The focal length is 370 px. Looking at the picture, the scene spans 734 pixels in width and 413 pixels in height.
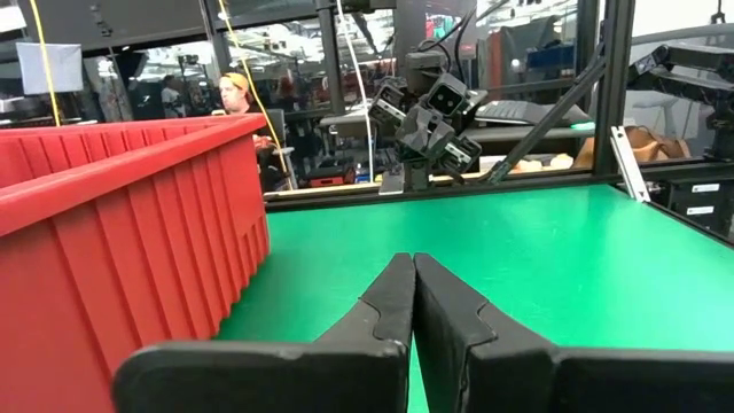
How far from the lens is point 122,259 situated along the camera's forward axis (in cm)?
25.7

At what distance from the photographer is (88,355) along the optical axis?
0.737ft

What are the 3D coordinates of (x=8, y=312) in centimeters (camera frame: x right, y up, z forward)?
(-17.3, -4.9, 17.7)

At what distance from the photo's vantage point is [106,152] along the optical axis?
0.553 meters

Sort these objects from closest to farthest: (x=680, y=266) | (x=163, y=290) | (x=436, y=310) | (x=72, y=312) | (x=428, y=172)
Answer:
1. (x=436, y=310)
2. (x=72, y=312)
3. (x=163, y=290)
4. (x=680, y=266)
5. (x=428, y=172)

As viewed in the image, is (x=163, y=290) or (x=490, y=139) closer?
(x=163, y=290)

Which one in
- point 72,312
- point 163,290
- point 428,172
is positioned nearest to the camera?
point 72,312

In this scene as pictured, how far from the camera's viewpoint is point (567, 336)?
338 mm

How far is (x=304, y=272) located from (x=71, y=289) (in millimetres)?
324

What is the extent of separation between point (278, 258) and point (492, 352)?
1.807 feet

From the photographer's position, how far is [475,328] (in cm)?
6.4

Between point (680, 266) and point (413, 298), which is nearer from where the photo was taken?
point (413, 298)

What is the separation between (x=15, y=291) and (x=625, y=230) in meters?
0.641

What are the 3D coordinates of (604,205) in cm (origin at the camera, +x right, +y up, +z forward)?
(39.2, 0.8, 61.6)

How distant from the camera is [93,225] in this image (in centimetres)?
23.1

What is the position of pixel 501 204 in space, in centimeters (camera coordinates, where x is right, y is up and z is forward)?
(24.2, 1.1, 68.3)

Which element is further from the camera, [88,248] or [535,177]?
[535,177]

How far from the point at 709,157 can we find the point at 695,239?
0.375 meters

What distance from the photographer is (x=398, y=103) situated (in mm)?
582

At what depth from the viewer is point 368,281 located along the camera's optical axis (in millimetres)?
478

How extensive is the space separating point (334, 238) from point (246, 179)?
19.3 centimetres

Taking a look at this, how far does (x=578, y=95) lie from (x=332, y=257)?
1.789ft

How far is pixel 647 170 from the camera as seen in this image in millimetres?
718
